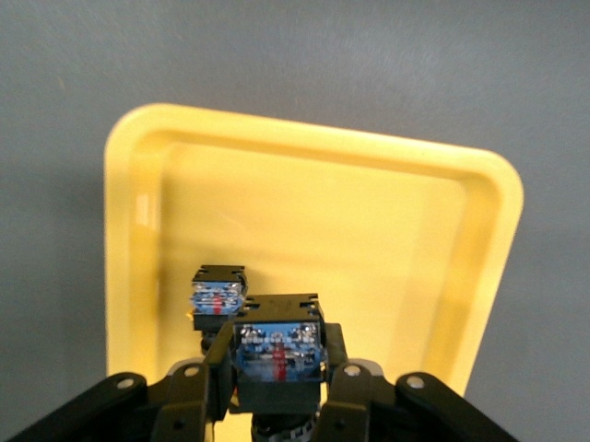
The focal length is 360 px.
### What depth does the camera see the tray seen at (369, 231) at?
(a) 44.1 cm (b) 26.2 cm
b

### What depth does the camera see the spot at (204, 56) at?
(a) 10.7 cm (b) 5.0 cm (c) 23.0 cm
c

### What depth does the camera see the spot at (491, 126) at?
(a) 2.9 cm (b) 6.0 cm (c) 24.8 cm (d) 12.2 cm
c

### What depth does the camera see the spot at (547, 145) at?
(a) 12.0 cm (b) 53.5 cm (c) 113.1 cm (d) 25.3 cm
d

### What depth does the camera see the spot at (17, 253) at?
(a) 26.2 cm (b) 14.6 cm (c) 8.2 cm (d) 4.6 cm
a

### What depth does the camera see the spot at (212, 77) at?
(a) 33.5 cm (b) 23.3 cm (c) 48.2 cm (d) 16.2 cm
b

